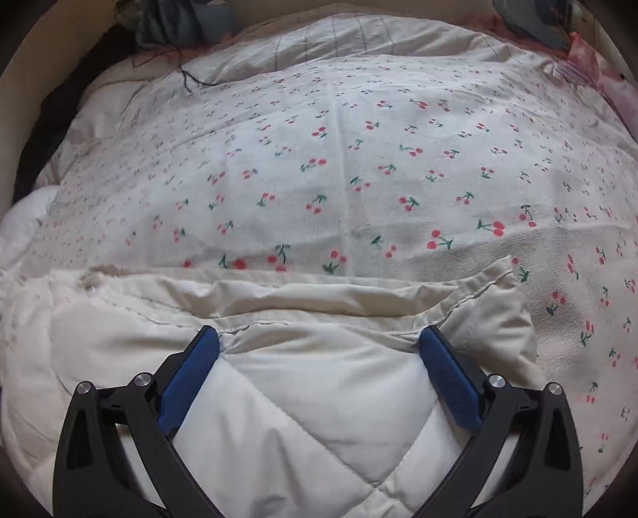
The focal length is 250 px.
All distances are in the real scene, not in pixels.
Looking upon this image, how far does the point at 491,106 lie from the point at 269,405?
0.33m

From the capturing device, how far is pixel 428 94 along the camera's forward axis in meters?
0.20

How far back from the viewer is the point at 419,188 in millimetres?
138

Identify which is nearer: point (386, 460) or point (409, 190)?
point (386, 460)

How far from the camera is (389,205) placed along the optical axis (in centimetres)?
13.5

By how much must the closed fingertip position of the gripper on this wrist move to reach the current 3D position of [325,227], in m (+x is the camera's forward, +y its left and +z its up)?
(0.004, -0.004, 0.054)

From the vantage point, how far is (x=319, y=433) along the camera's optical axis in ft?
0.26

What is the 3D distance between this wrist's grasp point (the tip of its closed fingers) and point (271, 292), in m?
0.03

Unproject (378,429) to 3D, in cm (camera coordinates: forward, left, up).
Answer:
(7.7, -2.4, -6.5)

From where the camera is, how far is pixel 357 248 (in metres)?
0.12

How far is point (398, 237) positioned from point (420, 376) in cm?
7.0

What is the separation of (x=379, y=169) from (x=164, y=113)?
1.438 ft

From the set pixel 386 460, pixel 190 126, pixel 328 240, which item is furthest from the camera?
pixel 190 126

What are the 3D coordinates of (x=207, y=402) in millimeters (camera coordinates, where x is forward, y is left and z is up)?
(85, 46, -61)

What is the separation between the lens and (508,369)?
7.5cm

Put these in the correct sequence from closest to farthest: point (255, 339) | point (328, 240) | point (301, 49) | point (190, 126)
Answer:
1. point (255, 339)
2. point (328, 240)
3. point (190, 126)
4. point (301, 49)

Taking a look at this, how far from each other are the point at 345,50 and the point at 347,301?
1.490 ft

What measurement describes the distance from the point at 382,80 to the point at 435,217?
230 mm

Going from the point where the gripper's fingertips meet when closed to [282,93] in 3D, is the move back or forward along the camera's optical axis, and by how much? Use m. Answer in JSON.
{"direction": "forward", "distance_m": 0.128}

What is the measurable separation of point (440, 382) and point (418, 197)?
102 mm

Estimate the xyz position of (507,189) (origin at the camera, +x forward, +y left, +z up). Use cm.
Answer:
(12.1, -12.6, 4.7)

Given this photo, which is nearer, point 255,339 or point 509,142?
point 255,339

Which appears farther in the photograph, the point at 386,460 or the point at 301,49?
the point at 301,49

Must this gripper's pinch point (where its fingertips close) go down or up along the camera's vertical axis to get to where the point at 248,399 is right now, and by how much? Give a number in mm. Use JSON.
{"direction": "down", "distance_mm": 22}

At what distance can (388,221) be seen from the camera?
5.10 inches

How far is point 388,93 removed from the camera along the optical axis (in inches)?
8.34

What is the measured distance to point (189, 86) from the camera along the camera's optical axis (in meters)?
0.36
